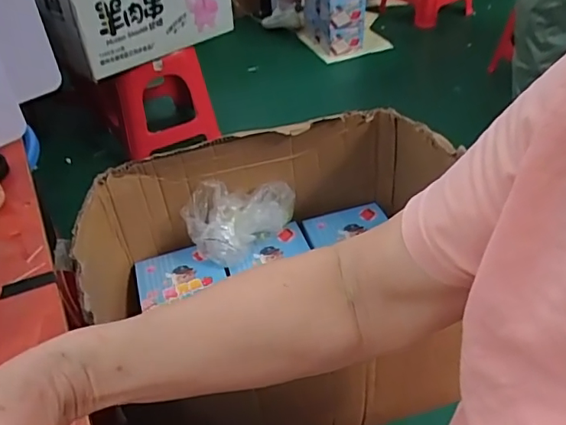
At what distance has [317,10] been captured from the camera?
2.640 metres

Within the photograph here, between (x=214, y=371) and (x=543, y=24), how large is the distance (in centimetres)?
150.6

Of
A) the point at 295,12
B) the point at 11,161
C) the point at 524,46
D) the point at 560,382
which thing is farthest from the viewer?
the point at 295,12

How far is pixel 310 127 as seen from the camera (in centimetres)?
82.5

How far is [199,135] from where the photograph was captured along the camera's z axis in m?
1.768

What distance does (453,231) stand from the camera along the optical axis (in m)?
0.280

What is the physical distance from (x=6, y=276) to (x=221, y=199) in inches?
15.49

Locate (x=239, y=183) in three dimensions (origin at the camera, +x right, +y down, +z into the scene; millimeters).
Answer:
(-77, -50, 897)

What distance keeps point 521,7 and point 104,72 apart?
49.11 inches

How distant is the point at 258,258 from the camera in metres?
0.877

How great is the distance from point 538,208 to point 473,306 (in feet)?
0.211

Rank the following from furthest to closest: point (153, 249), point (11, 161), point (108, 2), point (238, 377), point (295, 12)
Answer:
1. point (295, 12)
2. point (108, 2)
3. point (153, 249)
4. point (11, 161)
5. point (238, 377)

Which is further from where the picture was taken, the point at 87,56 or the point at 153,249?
the point at 87,56

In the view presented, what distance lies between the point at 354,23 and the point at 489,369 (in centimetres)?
242.0

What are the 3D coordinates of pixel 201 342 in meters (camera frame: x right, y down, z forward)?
(-0.050, 0.079, 0.314)

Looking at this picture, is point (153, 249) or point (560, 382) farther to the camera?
point (153, 249)

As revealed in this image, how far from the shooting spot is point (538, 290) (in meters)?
0.239

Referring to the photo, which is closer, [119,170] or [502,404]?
[502,404]

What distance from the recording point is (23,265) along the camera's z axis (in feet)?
1.777

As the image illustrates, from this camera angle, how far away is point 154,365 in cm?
30.1

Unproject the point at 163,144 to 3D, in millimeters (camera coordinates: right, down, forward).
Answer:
(-406, -229, 1745)

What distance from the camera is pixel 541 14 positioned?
144.7cm

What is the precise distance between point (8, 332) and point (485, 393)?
16.47 inches
